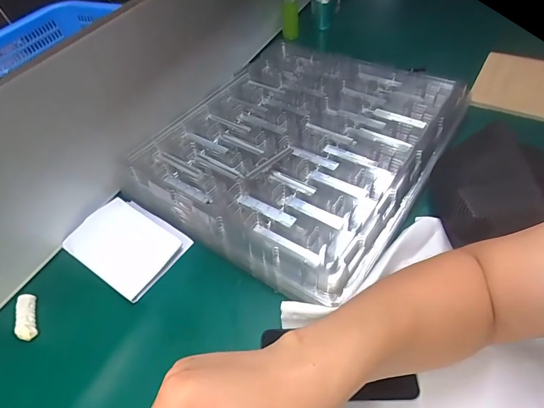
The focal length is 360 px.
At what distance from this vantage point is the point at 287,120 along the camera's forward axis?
58.8 centimetres

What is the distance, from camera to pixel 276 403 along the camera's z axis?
0.192 meters

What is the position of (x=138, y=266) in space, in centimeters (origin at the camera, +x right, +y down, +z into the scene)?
(-17.4, 8.1, 47.1)

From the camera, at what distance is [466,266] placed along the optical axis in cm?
32.9

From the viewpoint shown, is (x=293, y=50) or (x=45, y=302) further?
(x=293, y=50)

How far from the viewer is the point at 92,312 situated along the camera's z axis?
44.1 cm

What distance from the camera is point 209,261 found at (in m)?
0.475

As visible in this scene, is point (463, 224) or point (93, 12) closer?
point (463, 224)

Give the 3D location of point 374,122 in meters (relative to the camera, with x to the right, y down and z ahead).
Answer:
(0.161, -0.128, 0.567)

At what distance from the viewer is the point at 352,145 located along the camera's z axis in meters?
0.537

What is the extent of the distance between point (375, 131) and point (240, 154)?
0.688ft

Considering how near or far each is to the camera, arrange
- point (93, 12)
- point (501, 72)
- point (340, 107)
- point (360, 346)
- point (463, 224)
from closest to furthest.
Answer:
point (360, 346), point (463, 224), point (340, 107), point (501, 72), point (93, 12)

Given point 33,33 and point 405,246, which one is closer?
point 405,246

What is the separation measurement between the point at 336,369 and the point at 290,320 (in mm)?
178

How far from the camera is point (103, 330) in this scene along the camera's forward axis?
0.427 metres

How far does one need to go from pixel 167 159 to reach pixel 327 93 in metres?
0.294

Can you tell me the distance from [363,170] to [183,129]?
300 millimetres

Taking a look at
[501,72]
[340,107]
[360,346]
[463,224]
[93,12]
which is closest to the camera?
[360,346]

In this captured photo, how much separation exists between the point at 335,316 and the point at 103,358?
293 mm

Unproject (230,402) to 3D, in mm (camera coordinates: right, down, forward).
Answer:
(-21, 99, 181)

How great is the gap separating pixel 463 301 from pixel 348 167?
251 millimetres

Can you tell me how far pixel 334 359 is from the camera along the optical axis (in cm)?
22.5

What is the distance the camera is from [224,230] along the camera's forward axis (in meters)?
0.448
